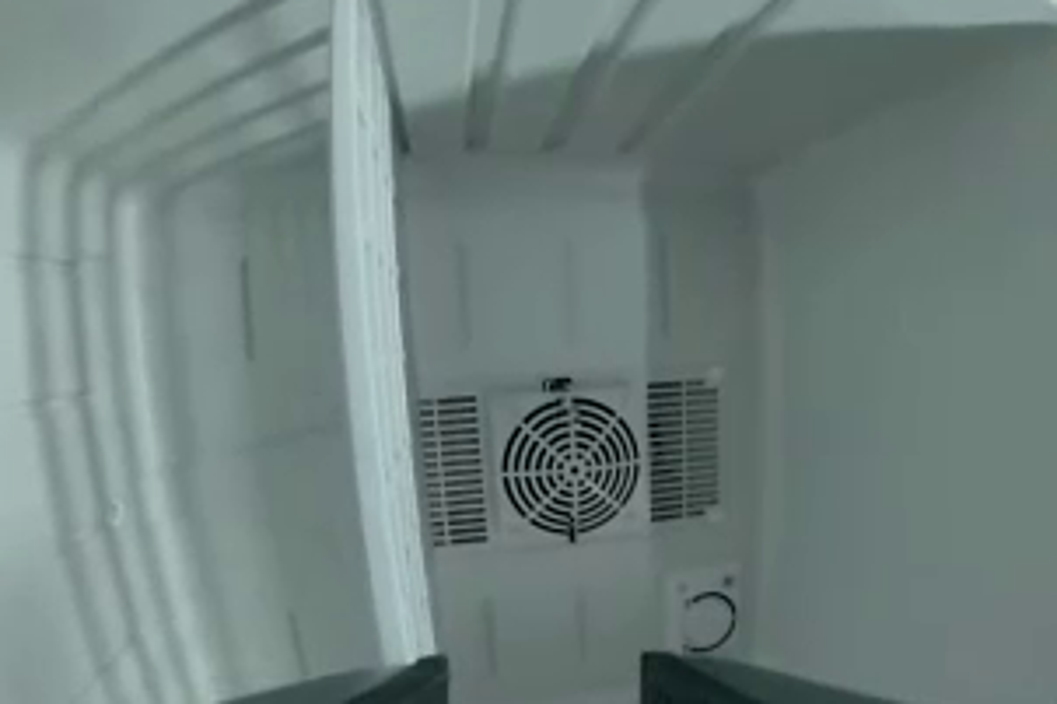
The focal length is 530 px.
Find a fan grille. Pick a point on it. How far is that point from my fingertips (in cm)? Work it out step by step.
Where the fingertips would meet: pixel (585, 636), depth ~ 11.0 cm
Fan grille: pixel (572, 453), depth ~ 30.9 cm
Forward = object depth - fingertip depth = 30.9 - 11.0 = 19.9 cm
Right of the fingertips ~ 0.6 cm
Down from the fingertips ~ -1.8 cm
Distance = sqrt(forward**2 + right**2 + down**2) = sqrt(19.9**2 + 0.6**2 + (-1.8)**2) = 20.0 cm
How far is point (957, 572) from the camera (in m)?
0.197
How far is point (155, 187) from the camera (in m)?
0.235
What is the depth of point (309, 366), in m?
0.282
